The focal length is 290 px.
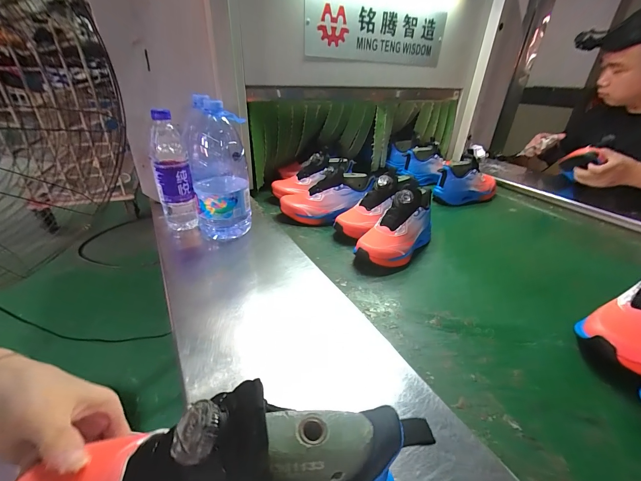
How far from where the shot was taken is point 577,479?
275 millimetres

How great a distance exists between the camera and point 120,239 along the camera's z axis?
1822 mm

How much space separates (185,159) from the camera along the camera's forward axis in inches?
22.58

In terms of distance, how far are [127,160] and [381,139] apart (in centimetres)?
188.0

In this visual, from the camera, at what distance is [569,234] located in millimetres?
763

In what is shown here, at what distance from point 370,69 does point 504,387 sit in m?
0.79

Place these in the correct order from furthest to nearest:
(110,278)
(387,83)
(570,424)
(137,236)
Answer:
(137,236) → (110,278) → (387,83) → (570,424)

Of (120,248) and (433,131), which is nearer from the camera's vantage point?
(433,131)

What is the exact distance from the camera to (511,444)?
0.30m

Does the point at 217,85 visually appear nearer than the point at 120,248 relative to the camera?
Yes

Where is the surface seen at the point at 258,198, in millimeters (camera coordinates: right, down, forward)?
(-176, -120, 832)

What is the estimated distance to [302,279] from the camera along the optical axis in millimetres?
474

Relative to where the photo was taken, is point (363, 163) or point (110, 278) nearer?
point (363, 163)

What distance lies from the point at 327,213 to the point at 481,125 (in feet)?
2.66

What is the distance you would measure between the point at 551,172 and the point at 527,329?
111.4 centimetres

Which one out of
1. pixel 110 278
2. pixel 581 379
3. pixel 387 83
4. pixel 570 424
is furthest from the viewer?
pixel 110 278

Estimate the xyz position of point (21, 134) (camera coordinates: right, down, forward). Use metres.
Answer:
(-1.731, -0.612, 1.690)

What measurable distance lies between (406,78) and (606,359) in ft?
2.76

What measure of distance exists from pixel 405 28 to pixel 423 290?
781 mm

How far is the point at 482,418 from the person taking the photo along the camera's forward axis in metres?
0.32

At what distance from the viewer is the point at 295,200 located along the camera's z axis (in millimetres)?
727

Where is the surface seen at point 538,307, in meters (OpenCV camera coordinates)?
(0.363, 0.113, 0.487)

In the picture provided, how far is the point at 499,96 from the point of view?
1110mm
